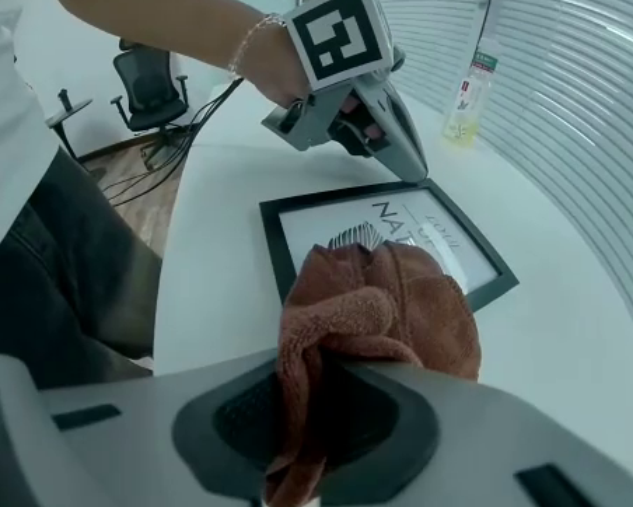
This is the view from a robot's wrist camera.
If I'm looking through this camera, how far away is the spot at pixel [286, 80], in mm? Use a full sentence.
From the viewpoint of this photo, the spot at pixel [286, 80] is 147 mm away.
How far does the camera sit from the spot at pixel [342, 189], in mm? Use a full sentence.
The distance from the camera to the spot at pixel [342, 189] is 211 mm.
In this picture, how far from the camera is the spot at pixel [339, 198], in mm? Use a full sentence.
From where the picture was taken, the spot at pixel [339, 198] is about 204 mm away.
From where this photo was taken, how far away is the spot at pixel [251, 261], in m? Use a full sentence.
Along the camera's viewing axis, the spot at pixel [251, 261] is 0.164 m out.
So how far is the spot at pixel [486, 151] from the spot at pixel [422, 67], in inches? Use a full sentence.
Measured in 3D, the distance from the spot at pixel [486, 151] to the spot at pixel [422, 67] is 15.1 in.
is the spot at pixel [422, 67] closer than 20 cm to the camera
Nope.
